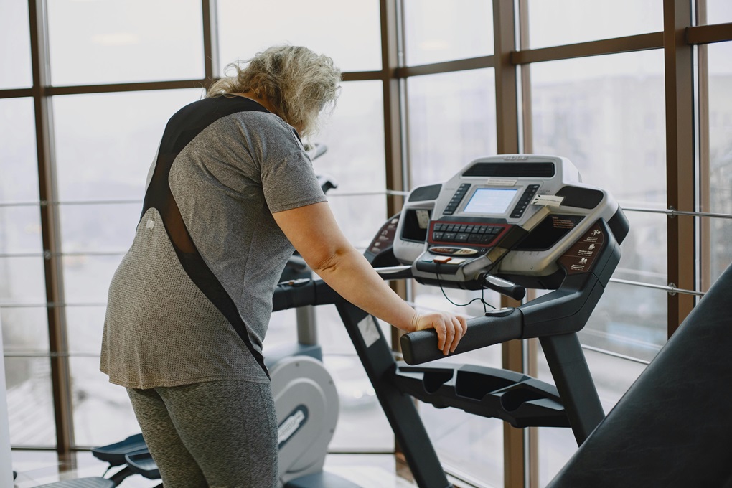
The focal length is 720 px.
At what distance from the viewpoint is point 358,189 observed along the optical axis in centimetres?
376

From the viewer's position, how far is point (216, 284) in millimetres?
1434

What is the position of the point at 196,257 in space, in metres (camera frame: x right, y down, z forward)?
(-0.33, 0.03, 1.42)

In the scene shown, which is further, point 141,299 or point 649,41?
point 649,41

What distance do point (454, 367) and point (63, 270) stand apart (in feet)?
8.77

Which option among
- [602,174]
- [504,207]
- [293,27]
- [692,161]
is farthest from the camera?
[293,27]

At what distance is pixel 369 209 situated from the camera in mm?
3727

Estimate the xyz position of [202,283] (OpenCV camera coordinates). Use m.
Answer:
(-0.32, 0.08, 1.43)

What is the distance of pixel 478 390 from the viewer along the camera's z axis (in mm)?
2055

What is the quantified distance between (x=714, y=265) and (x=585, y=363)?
2.71 feet

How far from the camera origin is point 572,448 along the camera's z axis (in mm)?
2918

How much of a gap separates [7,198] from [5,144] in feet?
0.95

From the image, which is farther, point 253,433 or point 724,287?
point 253,433

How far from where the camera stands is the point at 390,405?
7.32ft

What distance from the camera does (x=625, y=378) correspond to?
2.67m

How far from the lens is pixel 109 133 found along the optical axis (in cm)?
388

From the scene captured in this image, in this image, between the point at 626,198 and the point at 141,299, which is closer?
the point at 141,299

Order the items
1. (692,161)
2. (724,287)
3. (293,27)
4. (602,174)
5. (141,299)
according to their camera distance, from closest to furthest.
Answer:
(724,287)
(141,299)
(692,161)
(602,174)
(293,27)

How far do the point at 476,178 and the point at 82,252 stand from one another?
260 cm

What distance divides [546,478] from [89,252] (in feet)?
8.36

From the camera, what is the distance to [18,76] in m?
3.84

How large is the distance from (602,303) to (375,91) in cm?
158

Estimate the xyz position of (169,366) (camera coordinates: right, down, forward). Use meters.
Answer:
(-0.39, 0.24, 1.43)
